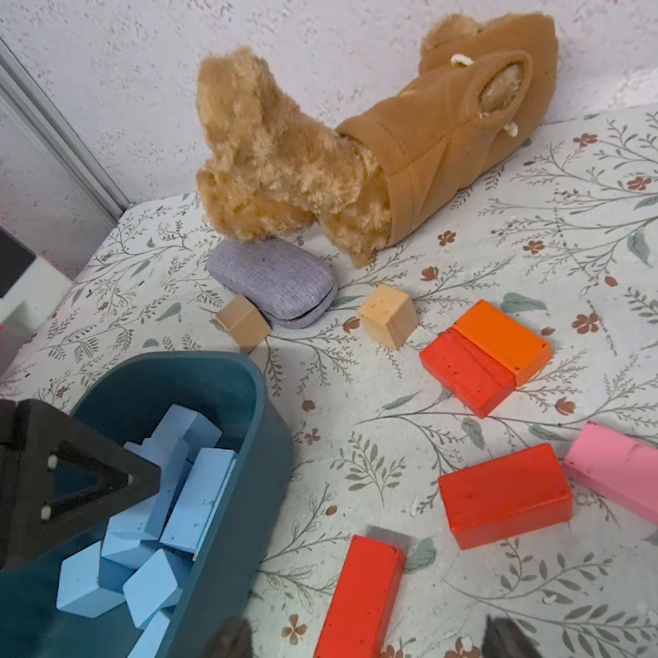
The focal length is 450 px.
If you walked around to the far side and faced the camera, would the light blue brick at pixel (90, 578) be on your left or right relative to the grey pouch?
right

If this photo were mirrored left-to-right, would the grey pouch then appear to the left of the yellow cube at pixel (388, 314)?
no

Turn the picture a quarter turn clockwise: would the yellow cube at pixel (388, 314) be below or above the light blue brick at pixel (90, 578)?
below

